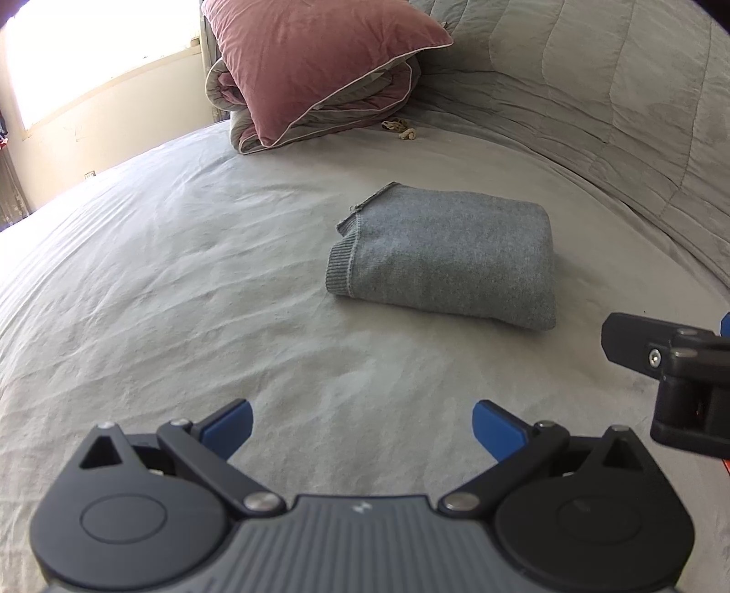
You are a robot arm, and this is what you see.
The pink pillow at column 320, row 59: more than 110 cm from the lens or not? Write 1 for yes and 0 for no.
0
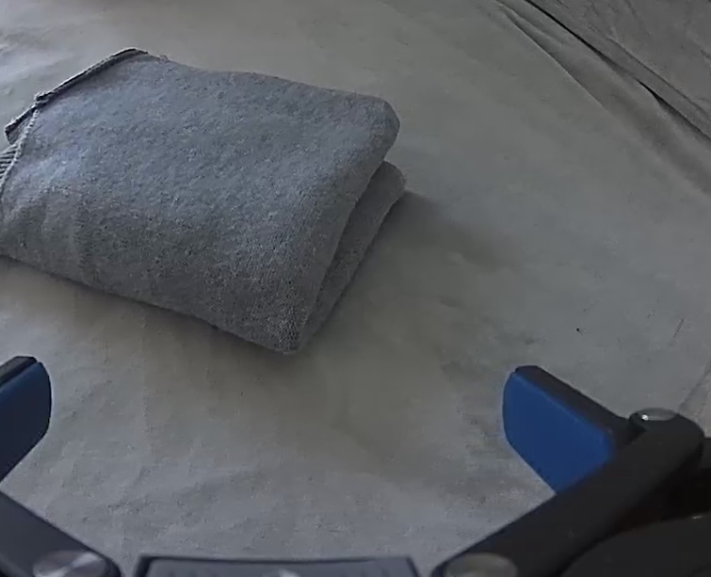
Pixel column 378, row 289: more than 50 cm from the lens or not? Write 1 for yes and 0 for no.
0
